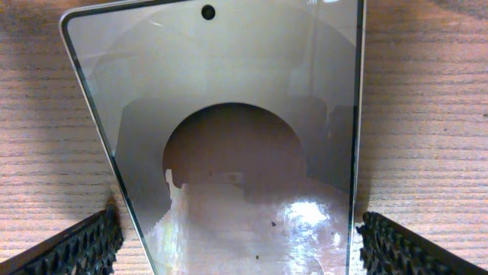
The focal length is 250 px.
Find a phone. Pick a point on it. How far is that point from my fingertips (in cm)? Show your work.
Where the fingertips would meet: pixel (243, 225), depth ≈ 9.5 cm
Phone: pixel (221, 80), depth ≈ 7.5 cm
Forward = object depth - fingertip depth = 7.5 - 9.5 = -2.0 cm
Right of the fingertips ≈ -0.6 cm
Down from the fingertips ≈ -5.1 cm
Total distance = sqrt(forward^2 + right^2 + down^2) = sqrt((-2.0)^2 + (-0.6)^2 + (-5.1)^2) = 5.5 cm
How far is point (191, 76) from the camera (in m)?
0.075
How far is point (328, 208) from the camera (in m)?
0.095
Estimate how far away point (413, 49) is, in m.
0.075
